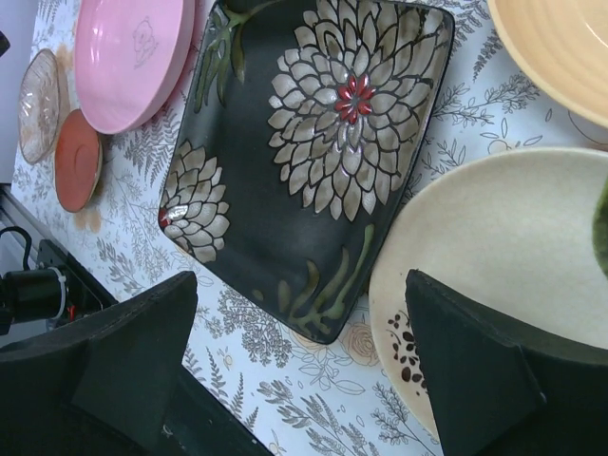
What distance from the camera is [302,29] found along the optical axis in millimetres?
240

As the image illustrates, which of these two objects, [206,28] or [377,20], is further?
[206,28]

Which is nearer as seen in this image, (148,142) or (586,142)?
(586,142)

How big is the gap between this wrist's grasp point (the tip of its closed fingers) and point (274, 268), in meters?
0.107

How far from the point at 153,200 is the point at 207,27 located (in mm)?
168

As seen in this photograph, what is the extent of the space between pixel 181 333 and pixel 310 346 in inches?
5.42

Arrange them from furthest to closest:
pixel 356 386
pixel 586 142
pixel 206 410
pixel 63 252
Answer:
1. pixel 63 252
2. pixel 206 410
3. pixel 356 386
4. pixel 586 142

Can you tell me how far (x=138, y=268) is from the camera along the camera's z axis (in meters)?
0.379

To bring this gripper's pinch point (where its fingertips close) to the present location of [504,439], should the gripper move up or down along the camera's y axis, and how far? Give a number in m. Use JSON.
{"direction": "down", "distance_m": 0.024}

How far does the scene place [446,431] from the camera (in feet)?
0.352

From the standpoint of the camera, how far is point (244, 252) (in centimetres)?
27.1

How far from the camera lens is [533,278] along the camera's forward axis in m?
0.174

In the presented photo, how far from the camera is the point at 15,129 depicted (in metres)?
0.611

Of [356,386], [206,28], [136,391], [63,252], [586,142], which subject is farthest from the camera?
[63,252]

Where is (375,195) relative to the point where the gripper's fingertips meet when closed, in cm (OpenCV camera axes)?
(4.1, -4.0, 6.0)

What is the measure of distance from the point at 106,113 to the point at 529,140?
1.261 ft

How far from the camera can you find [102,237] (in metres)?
0.425

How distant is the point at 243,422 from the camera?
0.948 feet

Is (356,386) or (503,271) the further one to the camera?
(356,386)

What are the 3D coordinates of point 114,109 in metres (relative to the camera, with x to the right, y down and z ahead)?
(-0.198, -0.127, 0.385)

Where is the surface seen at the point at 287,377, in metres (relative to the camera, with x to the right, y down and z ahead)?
(-0.012, 0.103, 0.264)

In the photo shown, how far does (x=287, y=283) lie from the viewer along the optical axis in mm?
245

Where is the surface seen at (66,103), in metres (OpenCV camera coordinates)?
(-0.311, -0.168, 0.481)

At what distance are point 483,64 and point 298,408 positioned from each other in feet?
0.786

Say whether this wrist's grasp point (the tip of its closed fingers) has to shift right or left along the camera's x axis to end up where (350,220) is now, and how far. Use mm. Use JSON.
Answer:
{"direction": "right", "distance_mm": 29}

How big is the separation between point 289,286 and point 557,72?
7.00 inches

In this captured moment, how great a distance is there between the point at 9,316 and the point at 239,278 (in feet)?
1.023
